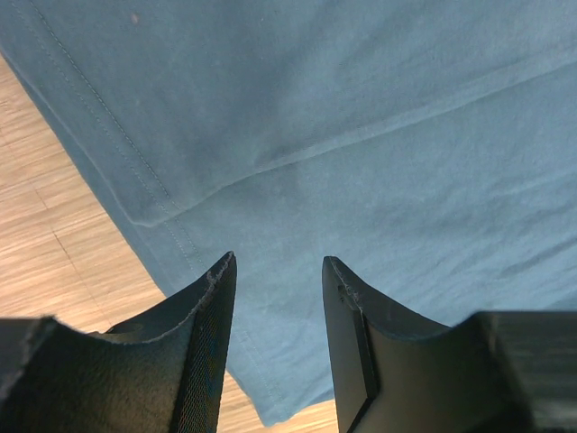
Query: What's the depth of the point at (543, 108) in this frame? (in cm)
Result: 17.5 centimeters
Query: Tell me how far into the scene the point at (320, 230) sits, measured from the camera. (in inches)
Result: 7.8 inches
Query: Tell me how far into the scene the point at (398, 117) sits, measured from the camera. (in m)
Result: 0.169 meters
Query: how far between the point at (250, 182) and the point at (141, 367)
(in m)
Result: 0.136 meters
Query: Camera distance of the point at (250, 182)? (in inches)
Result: 7.1 inches
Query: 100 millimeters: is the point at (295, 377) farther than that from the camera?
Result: yes
